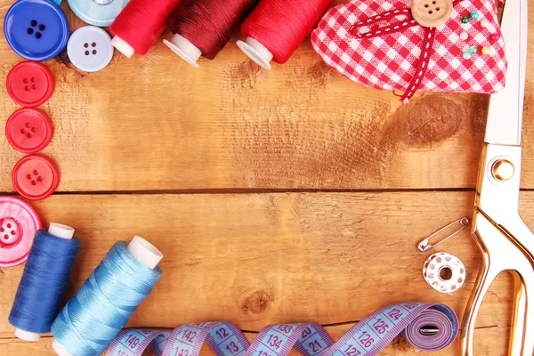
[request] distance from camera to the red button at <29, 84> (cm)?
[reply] Approx. 38 centimeters.
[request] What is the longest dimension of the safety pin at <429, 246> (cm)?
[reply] Approx. 3 centimeters.
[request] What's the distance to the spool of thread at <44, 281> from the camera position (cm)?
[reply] Approx. 37 centimeters.
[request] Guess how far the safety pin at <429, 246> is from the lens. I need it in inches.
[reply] Approx. 15 inches.
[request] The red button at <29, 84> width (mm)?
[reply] Approx. 22 millimeters.
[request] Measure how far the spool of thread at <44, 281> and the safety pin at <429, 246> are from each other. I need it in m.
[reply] Approx. 0.18 meters.
